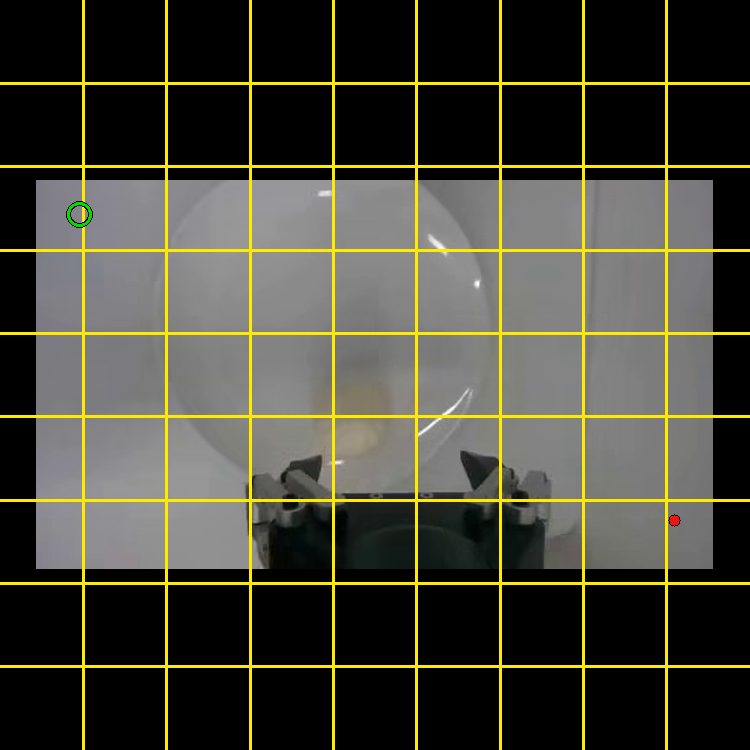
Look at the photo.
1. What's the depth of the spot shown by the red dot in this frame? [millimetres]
about 359 mm
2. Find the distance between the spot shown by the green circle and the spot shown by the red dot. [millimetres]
about 617 mm
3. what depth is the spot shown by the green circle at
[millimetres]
about 280 mm
